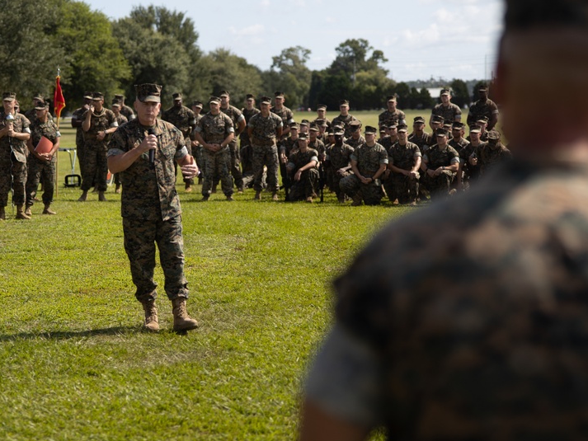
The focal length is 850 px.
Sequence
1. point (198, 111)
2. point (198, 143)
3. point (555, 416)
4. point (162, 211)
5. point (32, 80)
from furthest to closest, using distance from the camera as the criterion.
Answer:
point (32, 80)
point (198, 111)
point (198, 143)
point (162, 211)
point (555, 416)

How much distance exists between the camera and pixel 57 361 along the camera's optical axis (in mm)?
7472

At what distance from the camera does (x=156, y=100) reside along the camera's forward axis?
8092mm

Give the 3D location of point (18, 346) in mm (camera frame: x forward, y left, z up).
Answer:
(7911, 2540, -1164)

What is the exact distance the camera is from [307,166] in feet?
66.4

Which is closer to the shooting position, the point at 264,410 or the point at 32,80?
the point at 264,410

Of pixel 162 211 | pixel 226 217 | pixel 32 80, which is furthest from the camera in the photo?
pixel 32 80

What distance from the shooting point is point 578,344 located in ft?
5.06

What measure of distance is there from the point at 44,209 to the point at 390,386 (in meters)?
16.8

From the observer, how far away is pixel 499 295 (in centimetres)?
155

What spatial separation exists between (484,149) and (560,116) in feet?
54.2

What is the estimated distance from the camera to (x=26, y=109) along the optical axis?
64466mm

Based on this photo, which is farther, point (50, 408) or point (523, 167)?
point (50, 408)

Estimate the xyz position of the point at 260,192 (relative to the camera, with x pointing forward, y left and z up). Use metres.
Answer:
(20.97, 0.83, 0.69)

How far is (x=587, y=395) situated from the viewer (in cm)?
155

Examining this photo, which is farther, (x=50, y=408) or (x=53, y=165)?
(x=53, y=165)

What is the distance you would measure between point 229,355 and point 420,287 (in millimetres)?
6114

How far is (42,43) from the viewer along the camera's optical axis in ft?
191

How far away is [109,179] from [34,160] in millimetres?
5503

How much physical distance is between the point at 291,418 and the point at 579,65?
189 inches

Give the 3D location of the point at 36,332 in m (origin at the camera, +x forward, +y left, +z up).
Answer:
(8.47, 2.54, -1.11)

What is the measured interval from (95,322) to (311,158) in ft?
39.9

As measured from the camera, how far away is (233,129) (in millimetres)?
19998
